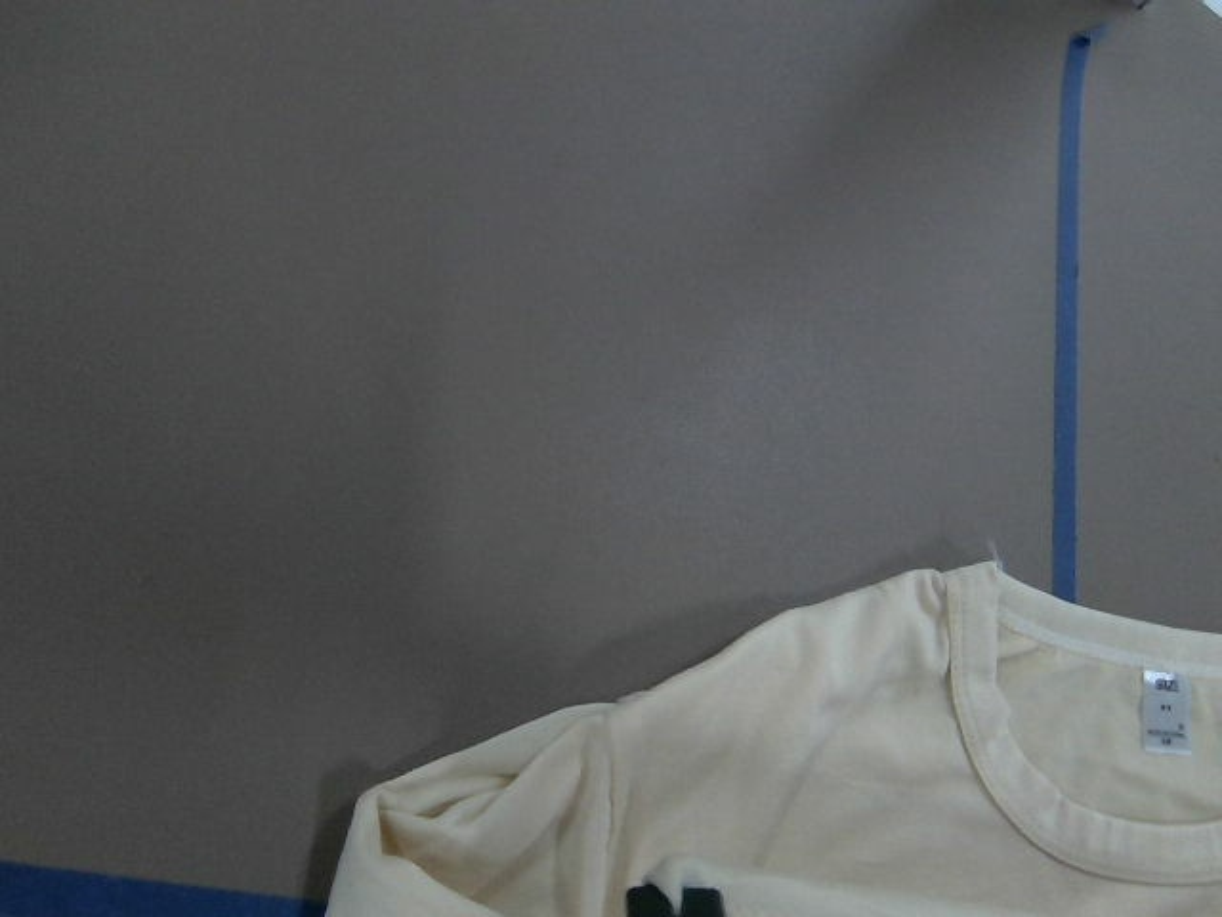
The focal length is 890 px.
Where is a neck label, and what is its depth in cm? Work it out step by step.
Location: (1169, 692)
Opposite edges: (1166, 673), (1166, 753)
Apparent size = 753 - 673 = 80 px
Actual size ≈ 2.6 cm
Depth = focal length * actual size / apparent size = 890 * 2.6 / 80 = 28.9 cm
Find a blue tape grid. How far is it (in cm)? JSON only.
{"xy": [31, 889], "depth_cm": 18.1}
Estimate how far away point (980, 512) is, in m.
0.286
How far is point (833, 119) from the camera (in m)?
0.303
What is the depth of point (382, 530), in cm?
22.1
